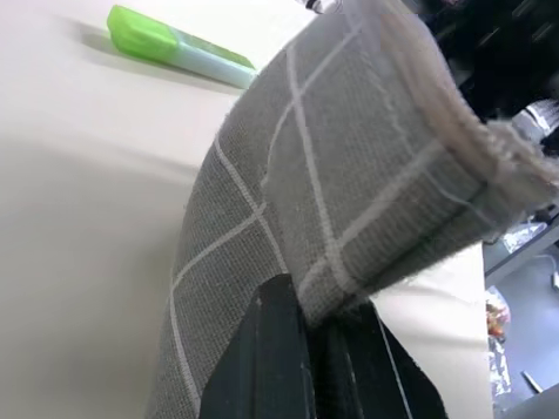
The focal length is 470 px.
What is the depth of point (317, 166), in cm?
8.3
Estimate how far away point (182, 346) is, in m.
0.12
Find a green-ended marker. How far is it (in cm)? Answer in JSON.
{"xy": [175, 47], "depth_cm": 30.2}
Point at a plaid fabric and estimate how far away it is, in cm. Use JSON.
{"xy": [350, 176], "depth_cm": 7.2}
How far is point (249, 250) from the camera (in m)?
0.11
